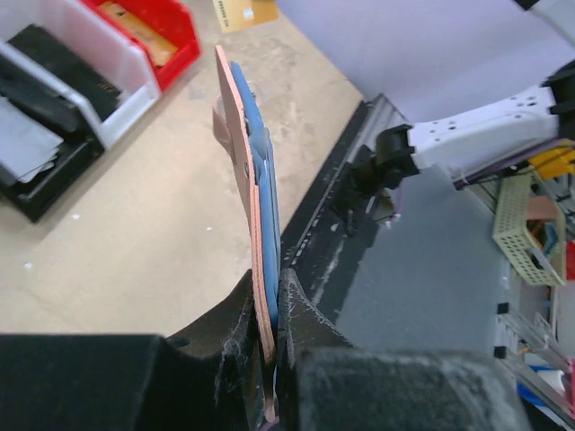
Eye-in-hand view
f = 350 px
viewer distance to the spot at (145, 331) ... 40.9cm
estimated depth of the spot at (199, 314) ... 45.0cm
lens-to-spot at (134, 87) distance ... 47.7cm
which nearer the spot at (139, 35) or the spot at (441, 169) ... the spot at (139, 35)
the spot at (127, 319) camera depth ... 40.3cm
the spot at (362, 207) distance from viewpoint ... 67.7cm
